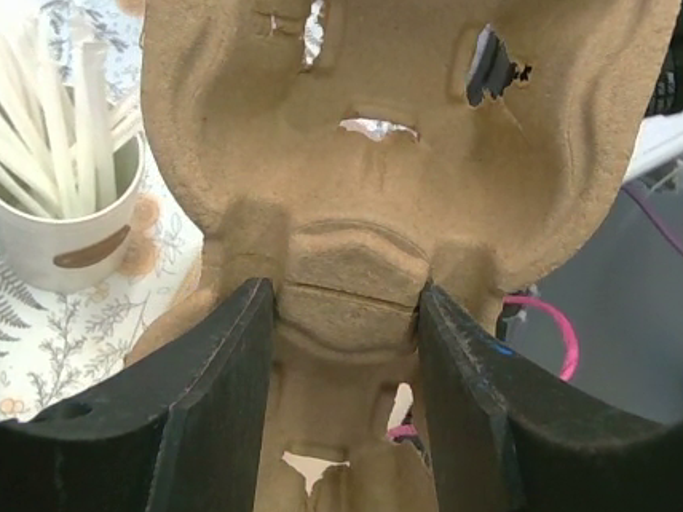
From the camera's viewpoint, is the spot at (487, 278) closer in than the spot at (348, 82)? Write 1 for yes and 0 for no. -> 1
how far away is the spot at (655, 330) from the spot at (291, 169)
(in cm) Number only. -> 71.5
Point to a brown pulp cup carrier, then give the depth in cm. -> (410, 70), 17.1 cm
